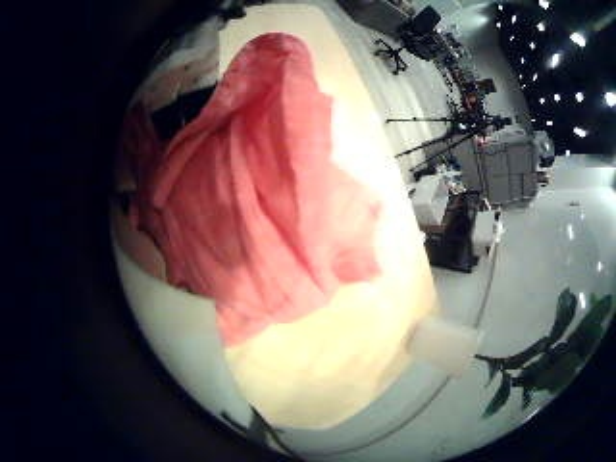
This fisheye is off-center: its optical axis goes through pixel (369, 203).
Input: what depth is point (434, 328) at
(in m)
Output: 0.35m
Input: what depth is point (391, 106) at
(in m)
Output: 1.55m
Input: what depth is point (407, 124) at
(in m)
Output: 1.73m
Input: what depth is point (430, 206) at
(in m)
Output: 1.10m
